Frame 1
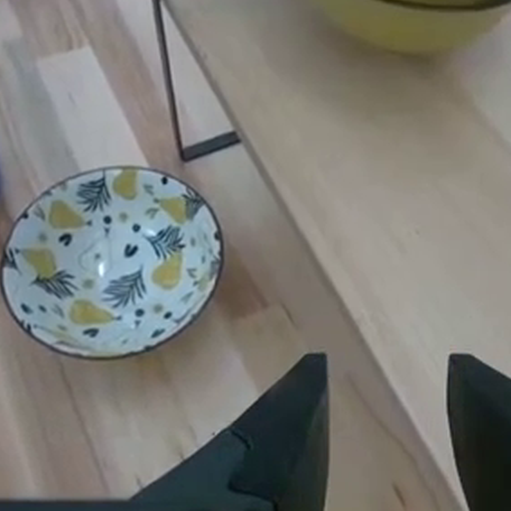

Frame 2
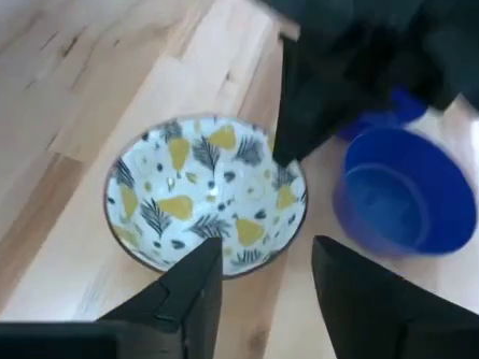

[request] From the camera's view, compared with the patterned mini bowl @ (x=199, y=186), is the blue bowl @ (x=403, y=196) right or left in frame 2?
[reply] right
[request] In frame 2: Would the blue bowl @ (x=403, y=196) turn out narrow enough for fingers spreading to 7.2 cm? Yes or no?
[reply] no
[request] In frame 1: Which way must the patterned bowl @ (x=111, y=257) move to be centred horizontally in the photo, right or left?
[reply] right
